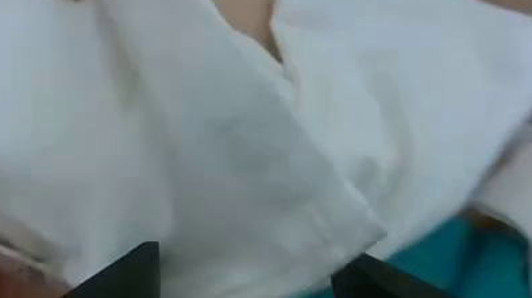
Going by the hand-eye camera, the hand must shift toward the white socks at (176,170) up.
Compared with the jaws, the white socks at (176,170) is off to the left.
The remaining forward travel before the fingers are even with the white socks at (176,170) is 1.3 centimeters.
